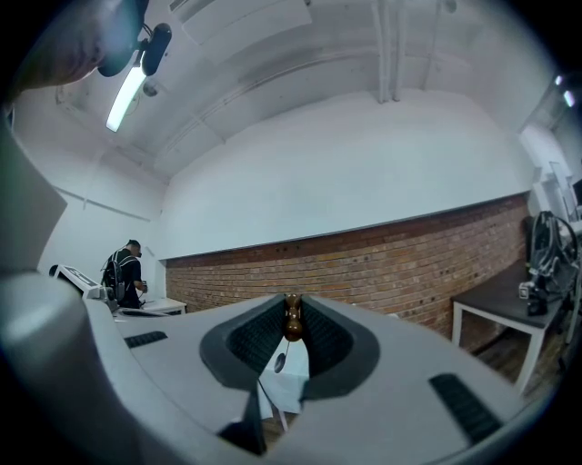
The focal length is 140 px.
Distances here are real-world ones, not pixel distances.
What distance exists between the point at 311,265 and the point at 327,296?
275 millimetres

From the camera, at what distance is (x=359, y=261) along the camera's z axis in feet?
3.144

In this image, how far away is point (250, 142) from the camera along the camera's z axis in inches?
59.80

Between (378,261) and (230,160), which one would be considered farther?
(230,160)

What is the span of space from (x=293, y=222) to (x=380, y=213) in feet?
2.115

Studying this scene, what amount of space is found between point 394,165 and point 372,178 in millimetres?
231

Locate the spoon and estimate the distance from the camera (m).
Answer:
(291, 324), 0.088 m

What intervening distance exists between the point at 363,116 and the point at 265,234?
153.0cm

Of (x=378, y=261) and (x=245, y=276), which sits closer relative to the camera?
(x=378, y=261)

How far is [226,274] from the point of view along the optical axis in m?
1.363

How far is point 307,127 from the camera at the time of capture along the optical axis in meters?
1.258

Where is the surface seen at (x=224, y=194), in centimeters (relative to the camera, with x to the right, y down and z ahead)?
(-77.3, -39.9, 144.3)

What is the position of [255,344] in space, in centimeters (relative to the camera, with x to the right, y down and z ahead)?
(-2.0, 6.2, 6.0)

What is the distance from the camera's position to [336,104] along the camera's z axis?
121.0 centimetres

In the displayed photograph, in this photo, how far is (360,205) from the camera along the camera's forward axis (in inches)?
36.02

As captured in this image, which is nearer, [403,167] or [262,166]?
[403,167]

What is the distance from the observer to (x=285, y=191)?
45.75 inches

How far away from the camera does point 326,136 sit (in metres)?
1.150
